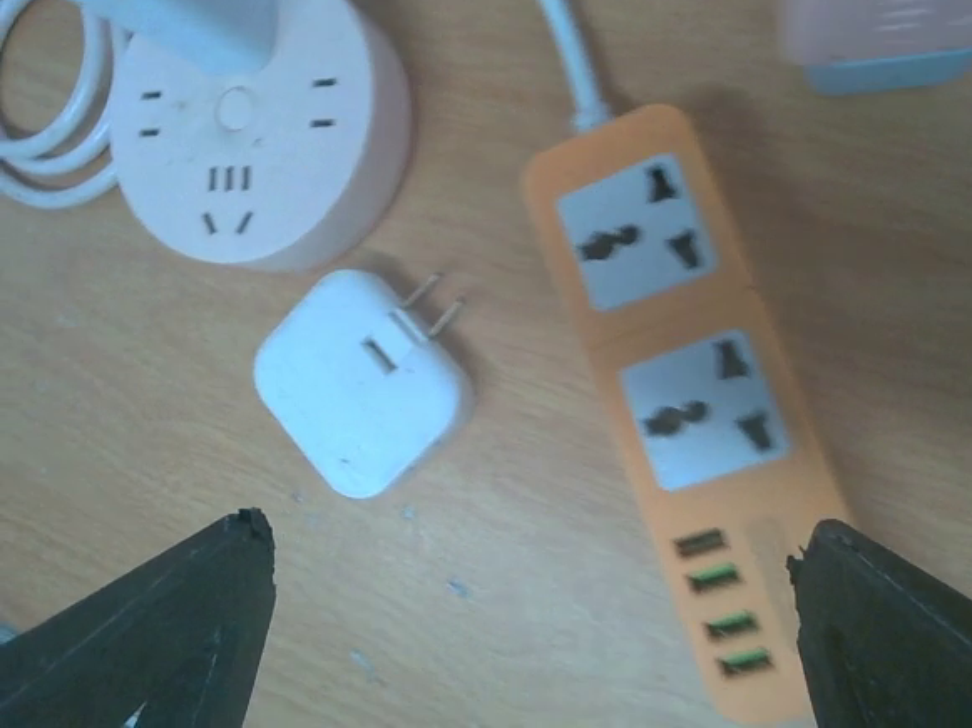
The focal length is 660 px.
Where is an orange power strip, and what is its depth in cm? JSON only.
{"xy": [726, 467], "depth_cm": 16.6}
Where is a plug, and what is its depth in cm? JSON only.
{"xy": [358, 380], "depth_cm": 20.9}
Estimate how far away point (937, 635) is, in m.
0.064
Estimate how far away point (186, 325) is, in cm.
24.6
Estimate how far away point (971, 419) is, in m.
0.179
